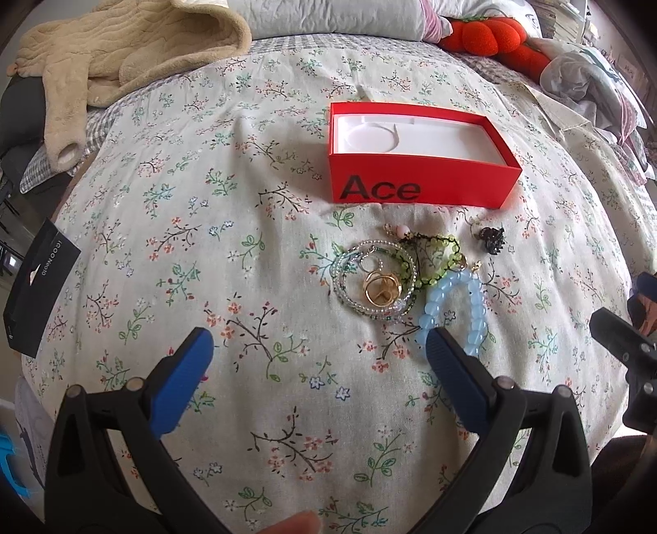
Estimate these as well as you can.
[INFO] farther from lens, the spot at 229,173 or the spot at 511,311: the spot at 229,173
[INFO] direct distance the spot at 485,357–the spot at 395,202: 15 cm
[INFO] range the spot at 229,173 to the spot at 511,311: 30 cm
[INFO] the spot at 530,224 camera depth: 20 cm
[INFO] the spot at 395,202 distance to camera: 22 cm
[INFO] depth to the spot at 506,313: 16 cm
